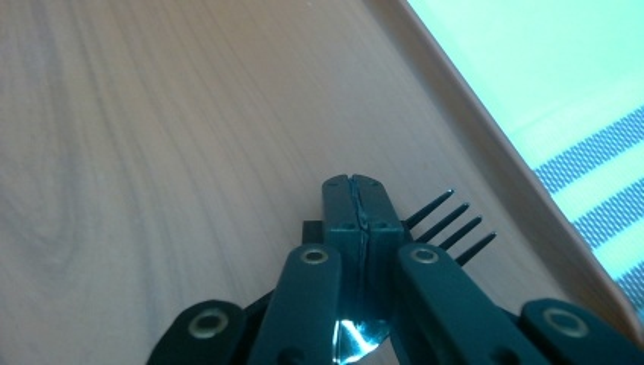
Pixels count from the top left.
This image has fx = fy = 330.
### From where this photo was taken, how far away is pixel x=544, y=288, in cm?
11.0 cm

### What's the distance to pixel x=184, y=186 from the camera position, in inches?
4.6 in

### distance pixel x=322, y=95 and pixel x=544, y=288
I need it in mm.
103 mm

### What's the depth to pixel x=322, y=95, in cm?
12.8 cm

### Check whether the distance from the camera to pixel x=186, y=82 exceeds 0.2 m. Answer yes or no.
no

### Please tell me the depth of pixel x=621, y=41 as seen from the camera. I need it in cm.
14.3 cm

